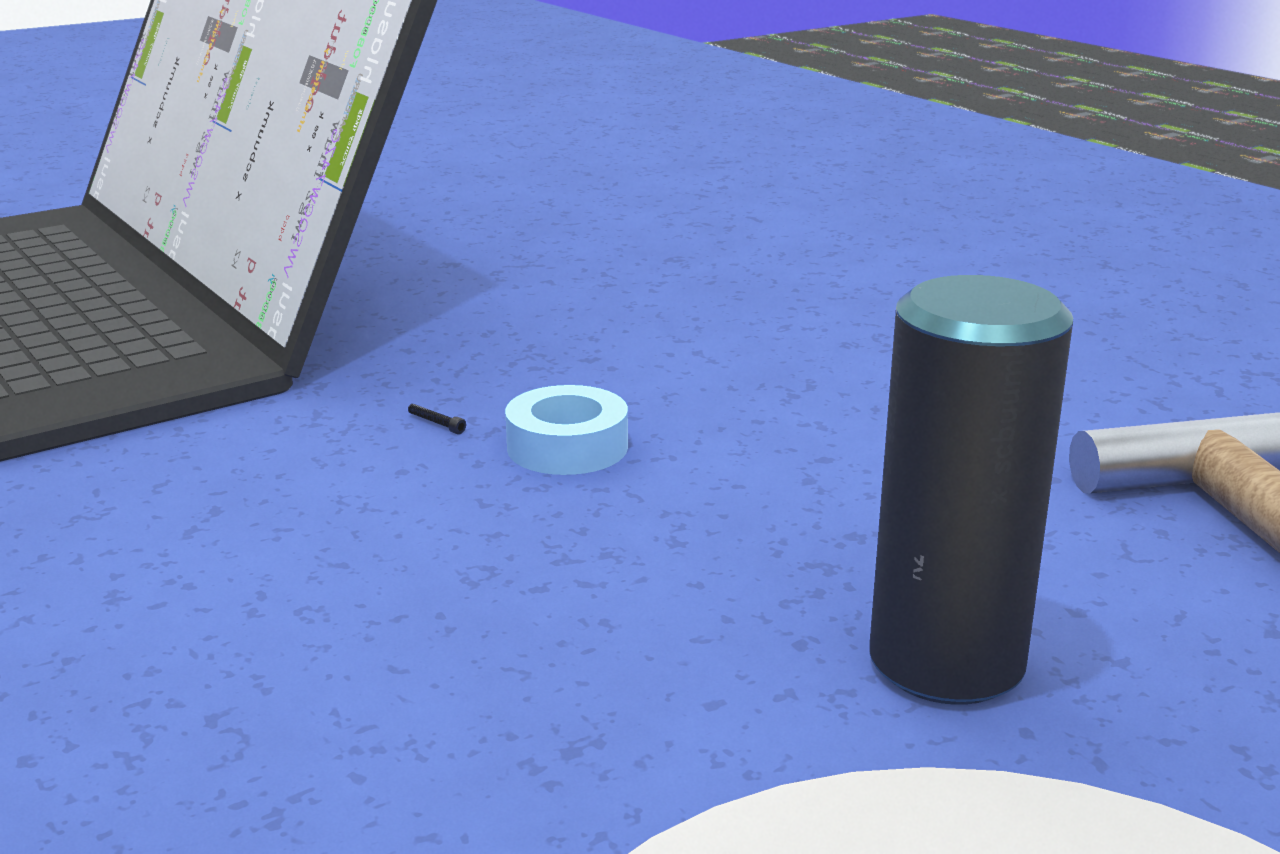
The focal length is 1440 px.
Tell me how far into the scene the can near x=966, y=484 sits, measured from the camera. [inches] 17.3
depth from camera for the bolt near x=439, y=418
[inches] 26.4
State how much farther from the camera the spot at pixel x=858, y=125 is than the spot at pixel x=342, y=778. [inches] 30.6
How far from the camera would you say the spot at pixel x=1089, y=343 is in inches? 30.3
